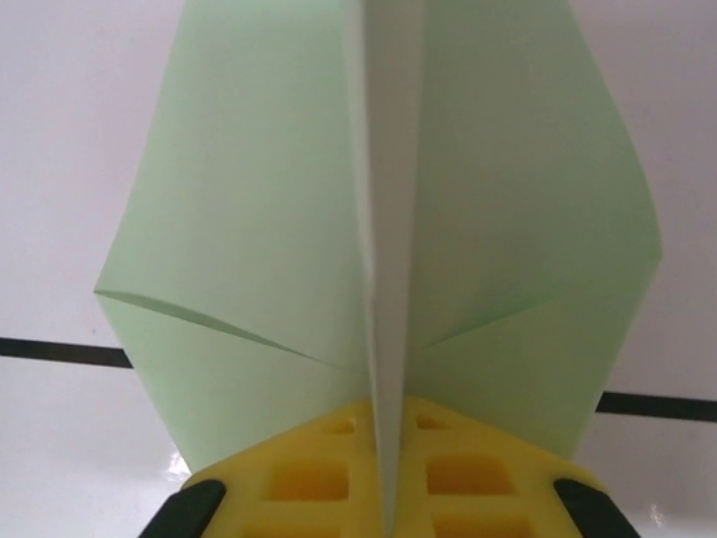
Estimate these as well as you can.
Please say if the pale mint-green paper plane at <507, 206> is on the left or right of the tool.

right

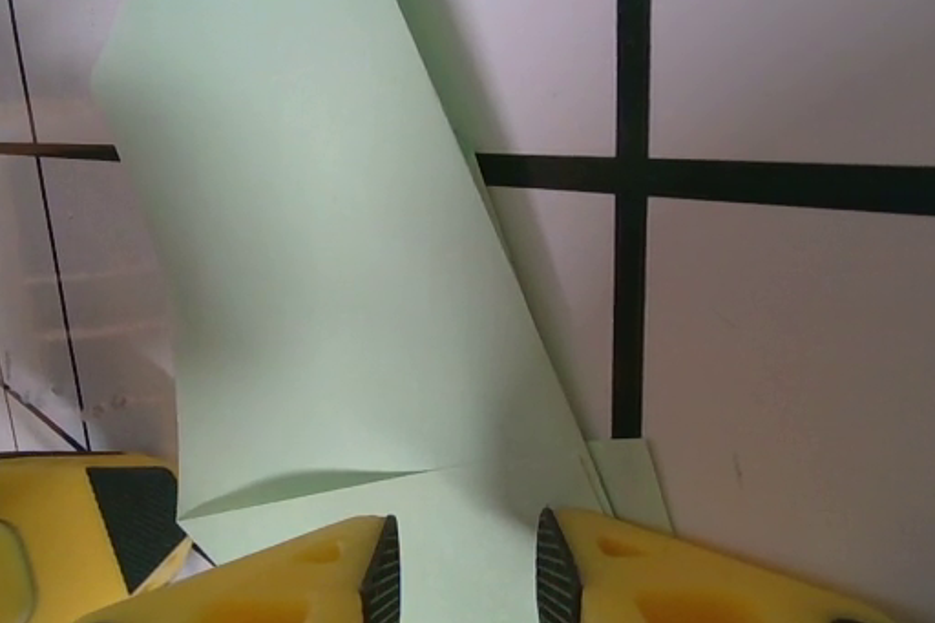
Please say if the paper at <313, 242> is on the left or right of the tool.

left

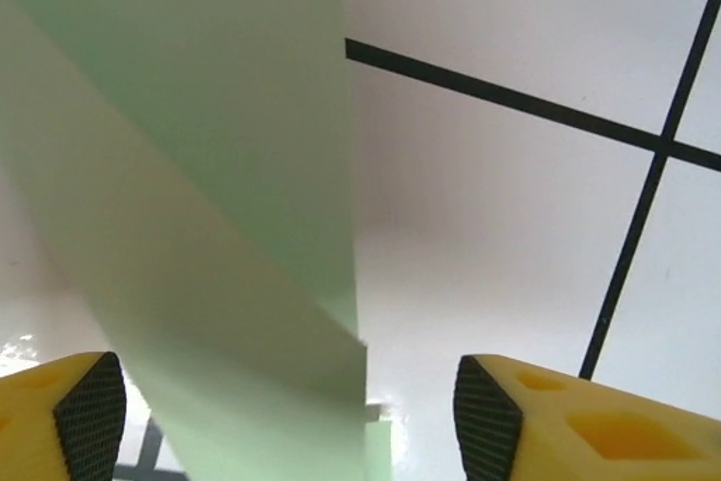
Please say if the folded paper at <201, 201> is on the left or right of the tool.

left

